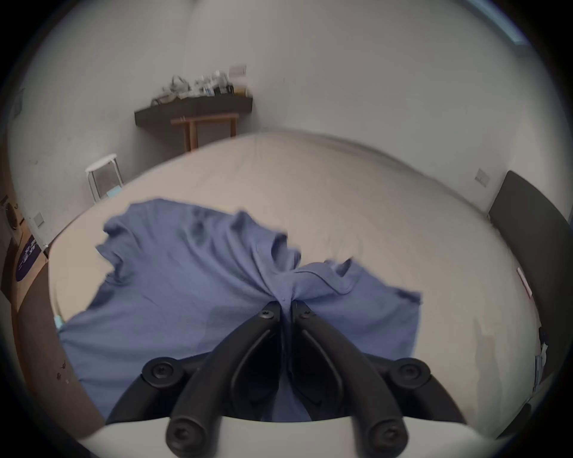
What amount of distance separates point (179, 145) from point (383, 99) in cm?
202.3

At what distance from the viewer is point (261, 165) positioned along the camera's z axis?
495 mm

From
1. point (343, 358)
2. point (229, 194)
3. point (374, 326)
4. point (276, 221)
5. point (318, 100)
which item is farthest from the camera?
point (318, 100)

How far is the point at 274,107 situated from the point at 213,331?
4.733 feet

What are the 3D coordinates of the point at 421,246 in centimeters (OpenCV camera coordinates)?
(30.4, 3.7, 30.4)

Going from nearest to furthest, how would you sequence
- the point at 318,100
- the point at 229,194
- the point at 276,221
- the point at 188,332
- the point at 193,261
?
the point at 188,332 < the point at 193,261 < the point at 276,221 < the point at 229,194 < the point at 318,100

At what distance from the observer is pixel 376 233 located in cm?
31.3

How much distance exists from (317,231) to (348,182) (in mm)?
280

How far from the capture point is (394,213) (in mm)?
390

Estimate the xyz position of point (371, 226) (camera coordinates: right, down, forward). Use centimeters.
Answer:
(17.8, -0.6, 32.8)

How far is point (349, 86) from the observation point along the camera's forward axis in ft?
2.725

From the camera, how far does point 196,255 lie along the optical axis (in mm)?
195

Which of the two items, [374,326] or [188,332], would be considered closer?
[188,332]

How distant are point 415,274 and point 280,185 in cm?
35.4

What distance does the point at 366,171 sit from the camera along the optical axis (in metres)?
0.616

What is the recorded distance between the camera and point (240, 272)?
18.3 centimetres

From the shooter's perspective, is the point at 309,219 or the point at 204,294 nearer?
the point at 204,294

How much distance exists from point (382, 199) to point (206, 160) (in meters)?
0.571

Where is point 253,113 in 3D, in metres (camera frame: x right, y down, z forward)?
(-0.278, -0.974, 1.190)

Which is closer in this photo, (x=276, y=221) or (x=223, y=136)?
(x=276, y=221)

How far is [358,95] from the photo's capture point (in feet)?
2.790

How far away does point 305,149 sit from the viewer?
72.4cm

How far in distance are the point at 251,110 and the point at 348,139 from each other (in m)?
0.824
